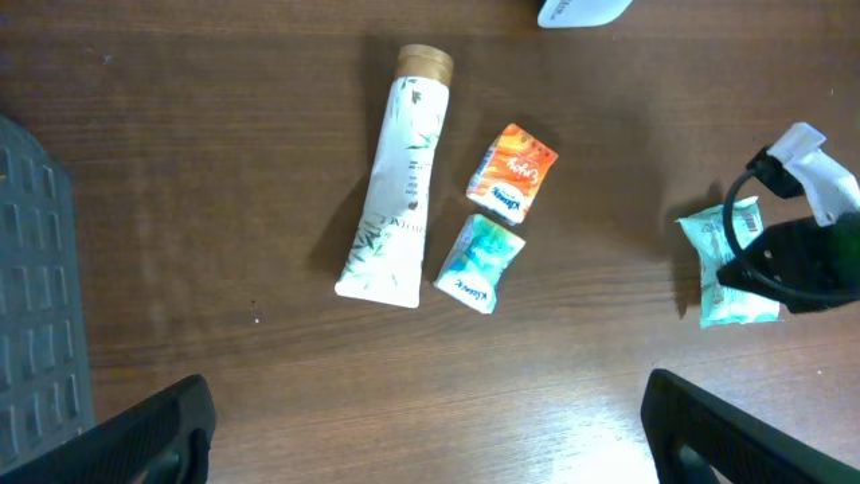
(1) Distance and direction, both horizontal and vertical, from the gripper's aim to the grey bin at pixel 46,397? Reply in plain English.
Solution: Move 9.2 inches left and 5.0 inches down.
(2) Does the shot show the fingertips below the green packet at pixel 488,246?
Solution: Yes.
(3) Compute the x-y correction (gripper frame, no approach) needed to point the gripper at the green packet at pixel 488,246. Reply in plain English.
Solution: Shift 1.9 inches right and 3.6 inches down.
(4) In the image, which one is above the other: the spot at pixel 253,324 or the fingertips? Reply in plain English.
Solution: The spot at pixel 253,324 appears above the fingertips in the image.
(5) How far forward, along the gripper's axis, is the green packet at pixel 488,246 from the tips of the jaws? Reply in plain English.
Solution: Roughly 10.1 inches ahead of the tips.
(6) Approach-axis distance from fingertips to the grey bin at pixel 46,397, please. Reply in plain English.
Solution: About 4.9 inches.
